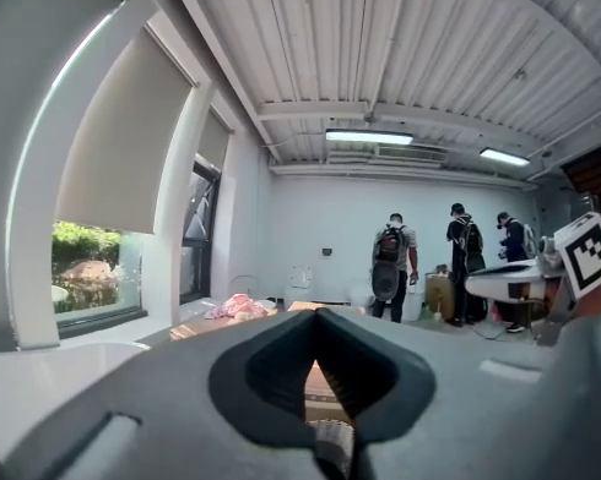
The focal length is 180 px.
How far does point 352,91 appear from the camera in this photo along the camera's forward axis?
1.67 meters

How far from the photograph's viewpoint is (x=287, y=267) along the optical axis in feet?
11.56

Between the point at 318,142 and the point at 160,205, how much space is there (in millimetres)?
2580

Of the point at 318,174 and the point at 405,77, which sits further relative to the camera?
the point at 318,174

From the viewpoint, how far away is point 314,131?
258.0 cm

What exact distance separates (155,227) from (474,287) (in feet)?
5.77

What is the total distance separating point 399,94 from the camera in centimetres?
158.5

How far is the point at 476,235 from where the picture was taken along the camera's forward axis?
76.32 inches

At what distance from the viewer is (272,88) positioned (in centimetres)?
175.4

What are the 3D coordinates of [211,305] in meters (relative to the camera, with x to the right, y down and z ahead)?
(-0.938, 0.704, 1.849)

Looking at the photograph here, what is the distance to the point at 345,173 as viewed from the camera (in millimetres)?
3337

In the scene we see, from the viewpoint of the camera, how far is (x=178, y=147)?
1.29m

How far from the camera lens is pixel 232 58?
123.2 centimetres

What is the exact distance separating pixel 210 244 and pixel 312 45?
7.743 ft

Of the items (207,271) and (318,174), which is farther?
(318,174)

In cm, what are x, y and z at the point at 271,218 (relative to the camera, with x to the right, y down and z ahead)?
(-57.3, -42.0, 361.4)

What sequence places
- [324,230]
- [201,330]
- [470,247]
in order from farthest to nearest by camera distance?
[324,230], [470,247], [201,330]

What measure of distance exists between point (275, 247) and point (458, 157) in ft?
12.97

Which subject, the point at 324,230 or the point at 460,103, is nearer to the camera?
the point at 460,103

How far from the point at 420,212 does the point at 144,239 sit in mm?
4160

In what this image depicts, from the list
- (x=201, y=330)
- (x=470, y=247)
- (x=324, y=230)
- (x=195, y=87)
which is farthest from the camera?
(x=324, y=230)

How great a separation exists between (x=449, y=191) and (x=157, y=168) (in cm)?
470.2

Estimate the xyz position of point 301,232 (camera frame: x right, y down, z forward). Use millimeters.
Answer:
(10, -152, 3531)
